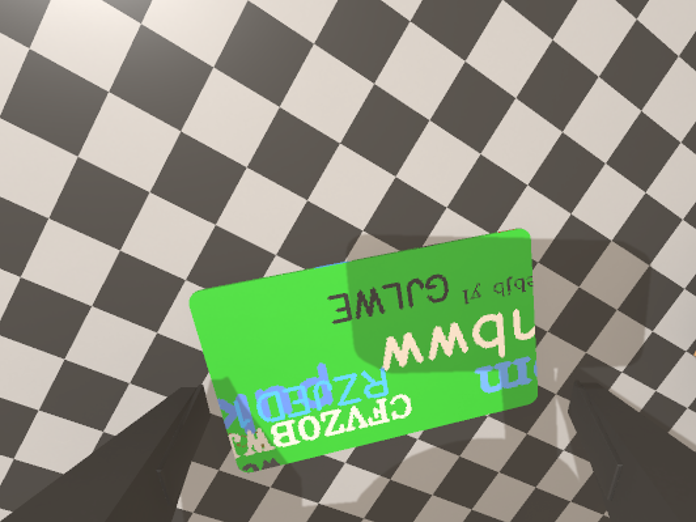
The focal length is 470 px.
Query: Need the left-right offset of the card located at (370,347) wrt the fingertips. Use cm.
Result: Left 0.5 centimeters
Query: How far must the end effector move forward until its tips are level with the card located at (370,347)? Use cm.
Result: 1.6 centimeters
